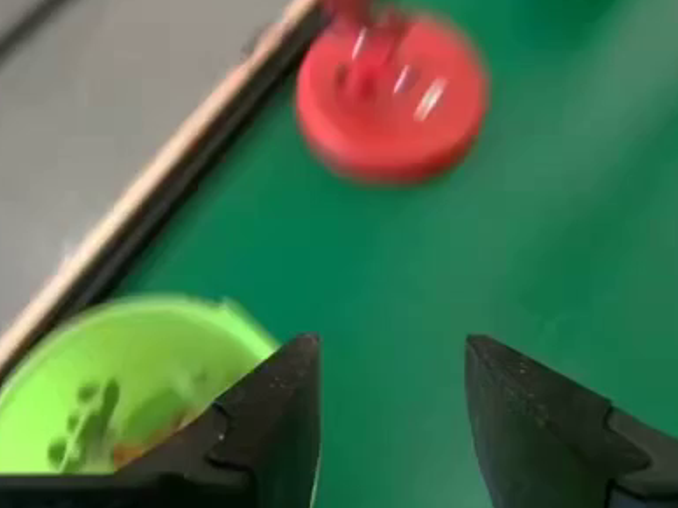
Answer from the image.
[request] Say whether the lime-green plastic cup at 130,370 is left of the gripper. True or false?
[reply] true
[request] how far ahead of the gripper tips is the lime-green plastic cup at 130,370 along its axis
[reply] 0.189 meters ahead.
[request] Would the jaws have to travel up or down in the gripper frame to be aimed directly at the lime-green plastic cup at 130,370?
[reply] You'd move down.
